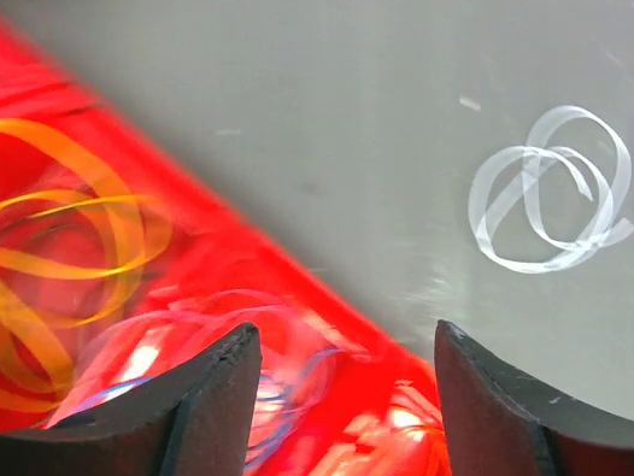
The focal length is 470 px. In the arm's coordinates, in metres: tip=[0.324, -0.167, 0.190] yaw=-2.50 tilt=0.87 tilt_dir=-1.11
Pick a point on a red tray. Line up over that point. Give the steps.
Red tray: pixel (3, 78)
Spot straight below the gripper: (301, 300)
Offset right in the picture ≈ -0.152 m
Offset up in the picture ≈ 0.116 m
Picture right, in the arm's axes = (cos(yaw), sin(yaw)) = (cos(-2.50), sin(-2.50)) = (-0.801, -0.598)
Picture up, in the arm's axes = (-sin(yaw), cos(yaw)) = (0.598, -0.801)
Move = offset right × picture right + offset up × picture up = -0.152 × (-0.801, -0.598) + 0.116 × (0.598, -0.801) = (0.191, -0.002) m
New position = tip + move = (0.324, -0.167) + (0.191, -0.002) = (0.515, -0.169) m
Distance to move = √(0.191² + (-0.002)²) = 0.191 m
Already lined up (within 0.02 m)? 0.191 ≥ 0.02, so no
